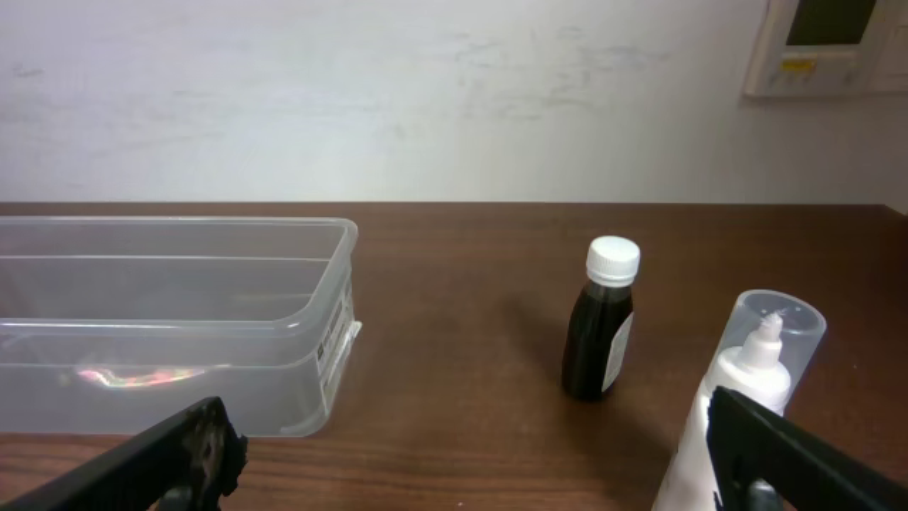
To tow the dark cylindrical bottle seen at (603, 307) over to the white bottle seen at (748, 369), which way should the robot drag it, right or left?
right
Copying the photo's arrangement of the white bottle seen at (748, 369) and the dark cylindrical bottle seen at (603, 307) onto a shelf, which side would the white bottle seen at (748, 369) occupy, left or right?
right
If the lens is focused on the dark cylindrical bottle seen at (603, 307), should I tell the photographer to turn the focus nearer or farther to sharpen the white bottle seen at (748, 369)?
nearer
